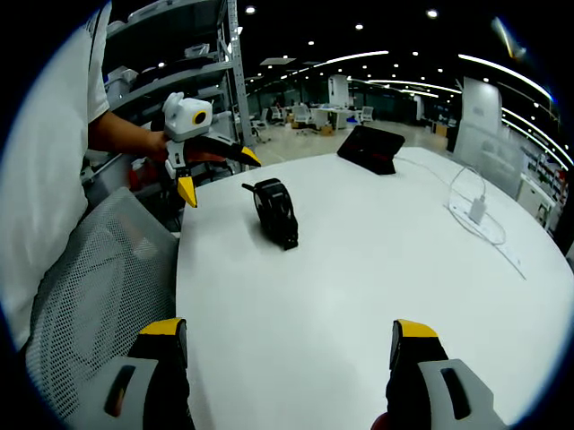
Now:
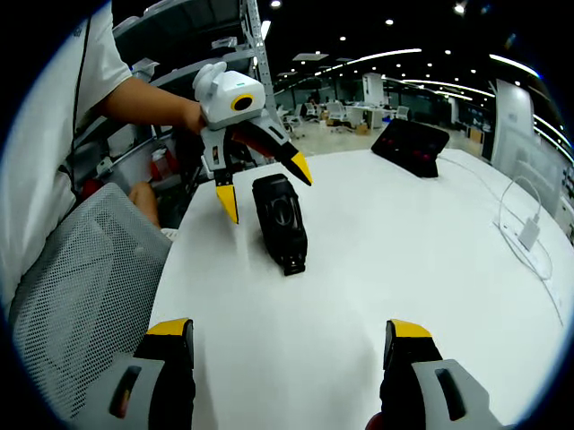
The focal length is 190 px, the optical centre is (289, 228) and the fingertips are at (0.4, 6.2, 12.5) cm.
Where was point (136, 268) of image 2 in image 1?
[152, 262]
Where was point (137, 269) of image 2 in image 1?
[152, 263]
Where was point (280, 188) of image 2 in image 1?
[278, 188]
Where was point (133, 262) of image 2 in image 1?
[148, 257]
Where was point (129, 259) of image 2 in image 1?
[144, 254]
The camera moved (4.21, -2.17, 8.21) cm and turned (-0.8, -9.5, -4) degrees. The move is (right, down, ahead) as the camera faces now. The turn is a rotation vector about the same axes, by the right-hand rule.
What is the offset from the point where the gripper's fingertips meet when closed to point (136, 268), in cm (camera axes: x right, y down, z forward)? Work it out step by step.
Match in image 1: (152, 262)
Lens distortion: too large to triangulate
Depth by eye ~ 21.6 cm
Right of the camera ~ -23.2 cm
Down from the camera ~ 6.1 cm
Offset = (right, down, depth) - fingertips = (-23.2, 6.1, 21.6) - (0.4, 6.2, 12.5) = (-23.6, -0.1, 9.1) cm
Between the fingers? no
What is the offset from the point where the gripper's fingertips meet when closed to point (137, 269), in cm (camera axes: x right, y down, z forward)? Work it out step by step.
Match in image 1: (152, 263)
Lens distortion: too large to triangulate
Depth by eye ~ 21.8 cm
Right of the camera ~ -23.2 cm
Down from the camera ~ 6.2 cm
Offset = (right, down, depth) - fingertips = (-23.2, 6.2, 21.8) - (0.4, 6.2, 12.5) = (-23.6, 0.0, 9.3) cm
Between the fingers? no
